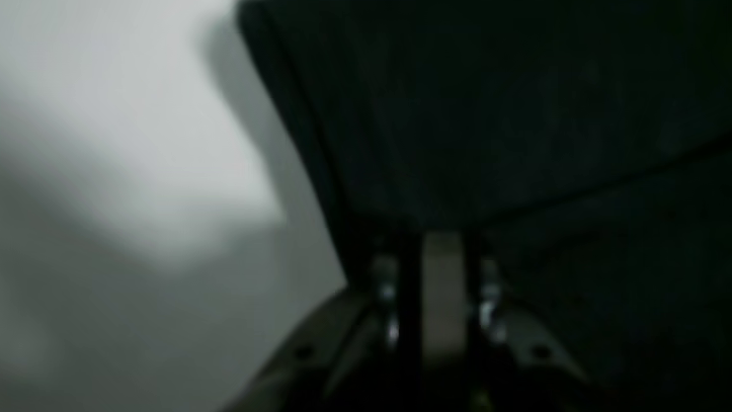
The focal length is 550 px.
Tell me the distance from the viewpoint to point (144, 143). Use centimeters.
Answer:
21.1
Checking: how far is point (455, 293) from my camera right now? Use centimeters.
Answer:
9.8
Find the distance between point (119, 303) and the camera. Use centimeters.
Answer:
23.1
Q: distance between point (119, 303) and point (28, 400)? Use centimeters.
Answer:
8.6
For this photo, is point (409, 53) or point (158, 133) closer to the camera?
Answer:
point (409, 53)
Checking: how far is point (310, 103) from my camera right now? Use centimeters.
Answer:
17.8
